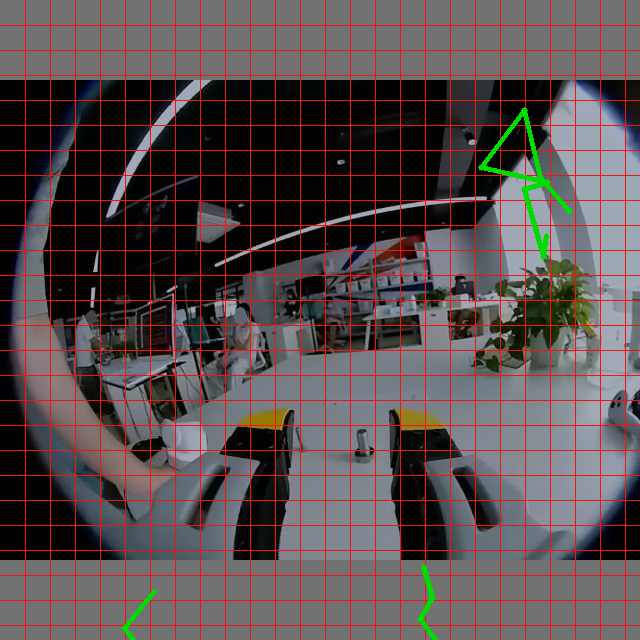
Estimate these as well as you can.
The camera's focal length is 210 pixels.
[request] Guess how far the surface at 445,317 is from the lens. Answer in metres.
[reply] 2.58
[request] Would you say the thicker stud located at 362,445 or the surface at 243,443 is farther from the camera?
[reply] thicker stud located at 362,445
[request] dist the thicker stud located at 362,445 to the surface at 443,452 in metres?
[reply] 0.30
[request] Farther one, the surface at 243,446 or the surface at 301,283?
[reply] surface at 301,283
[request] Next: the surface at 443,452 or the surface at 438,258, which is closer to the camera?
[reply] surface at 443,452
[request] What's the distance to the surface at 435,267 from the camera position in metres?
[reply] 4.18
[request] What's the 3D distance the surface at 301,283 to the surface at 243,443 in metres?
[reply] 4.27
